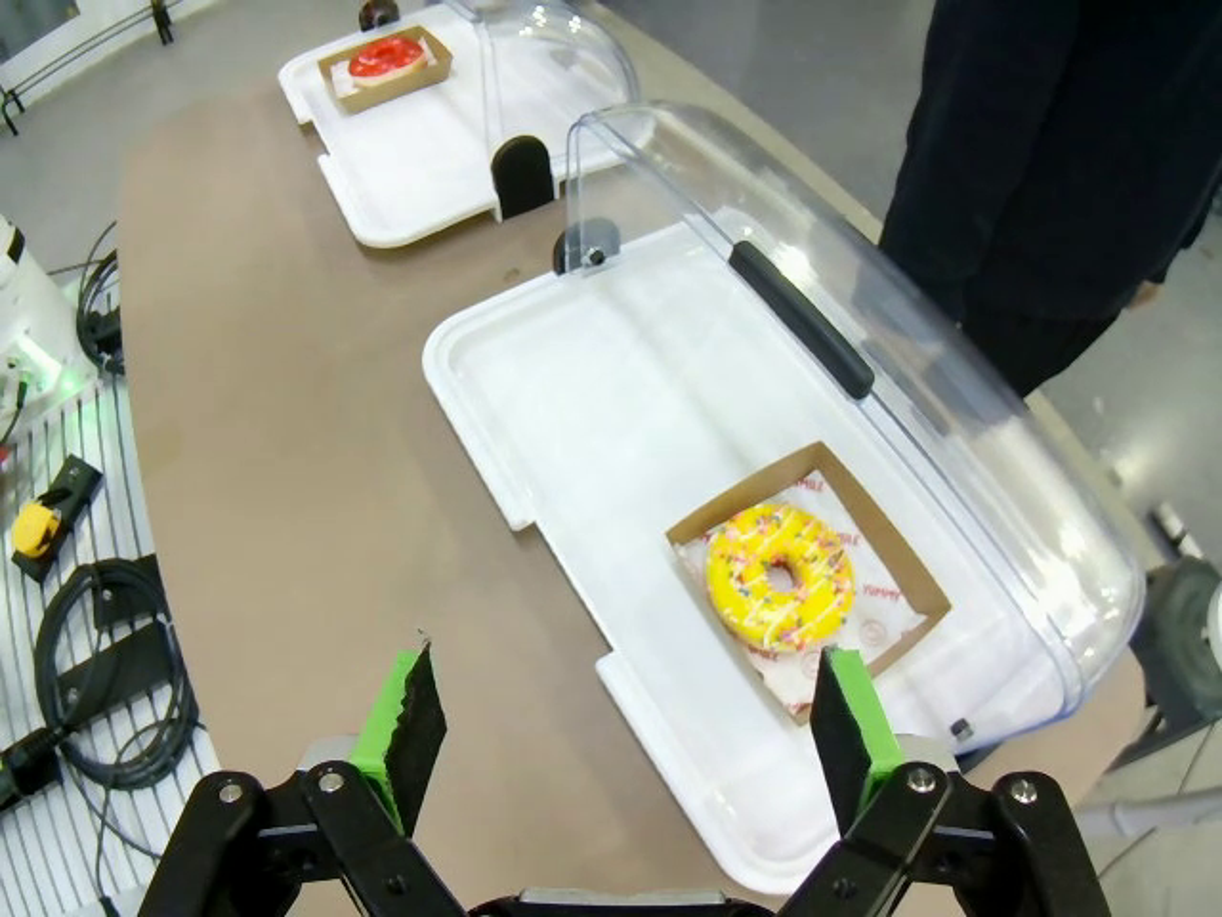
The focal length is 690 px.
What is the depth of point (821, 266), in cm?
32.3
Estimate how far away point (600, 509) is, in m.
0.457
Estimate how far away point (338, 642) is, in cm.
41.8
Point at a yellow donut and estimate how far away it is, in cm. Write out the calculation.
Location: (766, 535)
Edges: (749, 508), (808, 645)
Apparent size = sqrt((808 - 749)^2 + (645 - 508)^2) = 149 px
Physical size: about 9.1 cm
Depth = focal length * physical size / apparent size = 690 * 9.1 / 149 = 42.1 cm
